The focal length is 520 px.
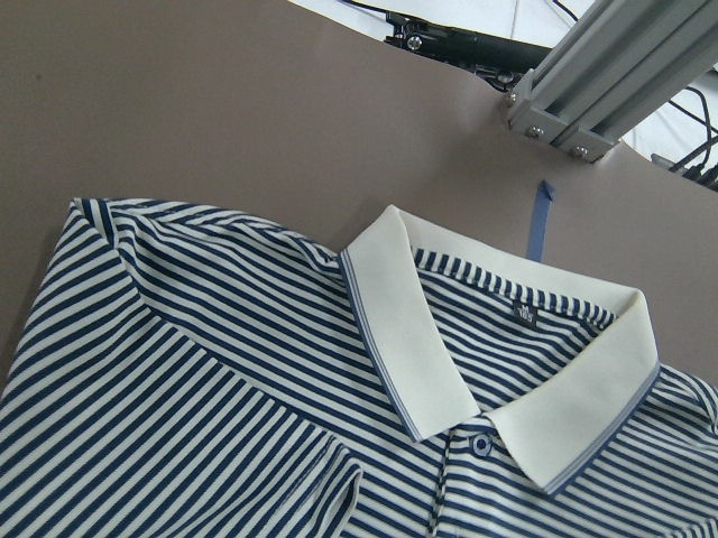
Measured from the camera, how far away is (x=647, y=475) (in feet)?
0.896

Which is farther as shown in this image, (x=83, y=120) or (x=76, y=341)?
(x=83, y=120)

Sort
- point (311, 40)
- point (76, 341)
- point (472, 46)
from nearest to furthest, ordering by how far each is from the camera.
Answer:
point (76, 341), point (311, 40), point (472, 46)

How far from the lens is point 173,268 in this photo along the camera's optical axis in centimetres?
23.8

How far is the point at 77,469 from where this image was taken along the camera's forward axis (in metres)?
0.197

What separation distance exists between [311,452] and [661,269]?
0.250 metres

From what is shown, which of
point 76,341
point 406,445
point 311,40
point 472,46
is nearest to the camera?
point 76,341

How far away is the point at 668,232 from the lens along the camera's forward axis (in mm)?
343

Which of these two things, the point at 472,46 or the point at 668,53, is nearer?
the point at 668,53

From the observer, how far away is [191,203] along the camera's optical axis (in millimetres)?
255

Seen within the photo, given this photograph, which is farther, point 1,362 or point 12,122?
point 12,122

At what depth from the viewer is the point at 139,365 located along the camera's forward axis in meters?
0.221

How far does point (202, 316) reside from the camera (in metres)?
0.235

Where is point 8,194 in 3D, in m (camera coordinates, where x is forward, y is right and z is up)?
(0.232, -0.157, 0.035)

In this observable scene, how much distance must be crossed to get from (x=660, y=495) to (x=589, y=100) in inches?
8.61

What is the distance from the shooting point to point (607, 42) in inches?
10.39

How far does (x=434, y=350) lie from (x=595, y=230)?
0.145 metres

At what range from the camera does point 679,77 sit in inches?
10.72

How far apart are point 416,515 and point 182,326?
5.22 inches

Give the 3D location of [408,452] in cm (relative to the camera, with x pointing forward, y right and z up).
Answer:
(24.0, 2.3, -8.3)

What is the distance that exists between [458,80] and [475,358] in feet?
0.591

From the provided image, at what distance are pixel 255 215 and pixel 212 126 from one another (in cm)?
5.6

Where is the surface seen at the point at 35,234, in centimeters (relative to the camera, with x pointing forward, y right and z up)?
(23.1, -14.4, 1.7)
